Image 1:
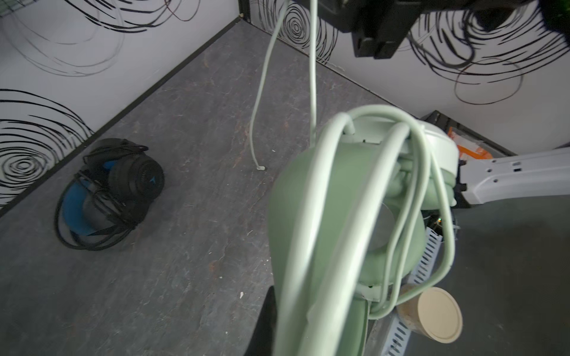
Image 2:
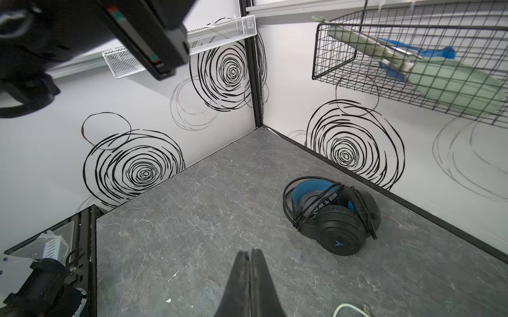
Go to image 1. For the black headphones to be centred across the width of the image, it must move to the right.
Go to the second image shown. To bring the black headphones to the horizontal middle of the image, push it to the left.
